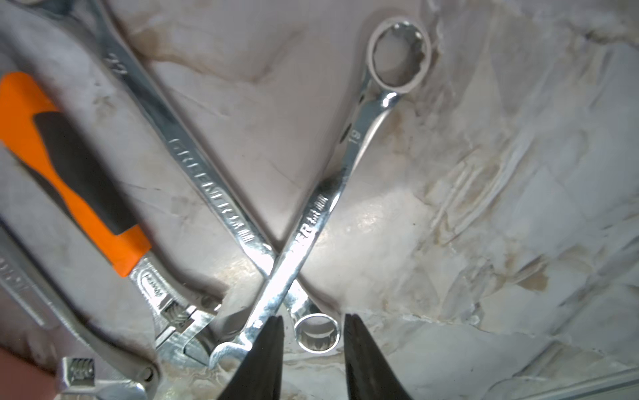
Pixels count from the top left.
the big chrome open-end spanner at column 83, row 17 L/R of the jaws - left
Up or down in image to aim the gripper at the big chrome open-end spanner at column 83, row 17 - up
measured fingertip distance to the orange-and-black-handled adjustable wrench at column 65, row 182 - 13.9 centimetres
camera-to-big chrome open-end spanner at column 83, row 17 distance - 9.8 centimetres
